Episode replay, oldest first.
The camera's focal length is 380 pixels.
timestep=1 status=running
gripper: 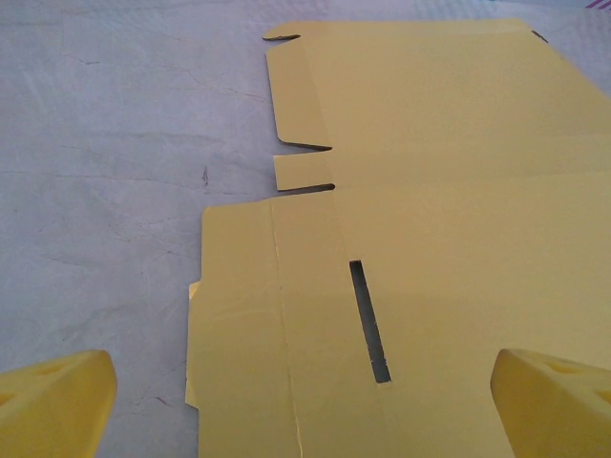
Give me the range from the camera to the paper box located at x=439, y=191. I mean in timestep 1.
7.8 in
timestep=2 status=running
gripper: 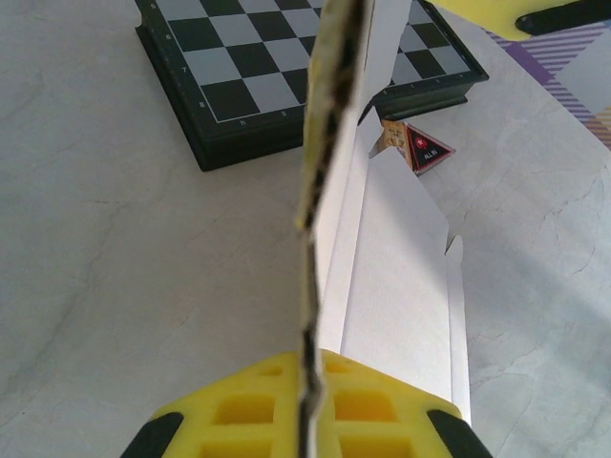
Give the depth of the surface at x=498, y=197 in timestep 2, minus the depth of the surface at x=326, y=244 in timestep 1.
9.9 in
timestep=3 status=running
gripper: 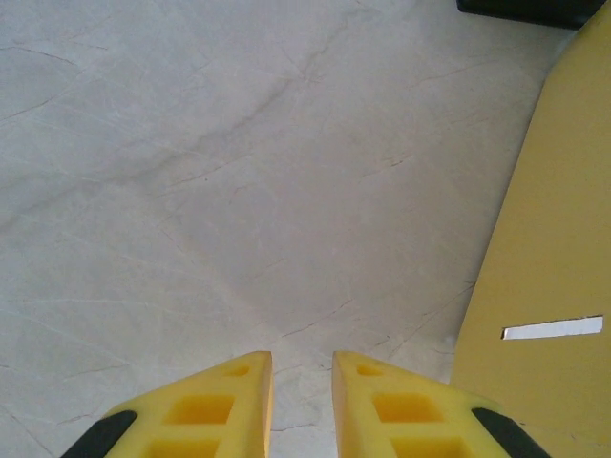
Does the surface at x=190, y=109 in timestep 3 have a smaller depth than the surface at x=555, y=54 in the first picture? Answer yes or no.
Yes
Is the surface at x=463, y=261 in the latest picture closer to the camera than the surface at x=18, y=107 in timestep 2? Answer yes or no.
Yes
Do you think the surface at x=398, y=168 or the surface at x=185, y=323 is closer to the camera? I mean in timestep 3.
The surface at x=185, y=323
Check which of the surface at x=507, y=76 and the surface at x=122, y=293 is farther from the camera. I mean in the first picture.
The surface at x=507, y=76
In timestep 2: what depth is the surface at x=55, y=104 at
12.5 in
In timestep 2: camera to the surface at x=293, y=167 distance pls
14.2 in
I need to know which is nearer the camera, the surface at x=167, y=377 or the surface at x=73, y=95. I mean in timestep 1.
The surface at x=167, y=377
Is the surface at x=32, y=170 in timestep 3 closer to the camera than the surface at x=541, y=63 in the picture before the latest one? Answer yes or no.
Yes
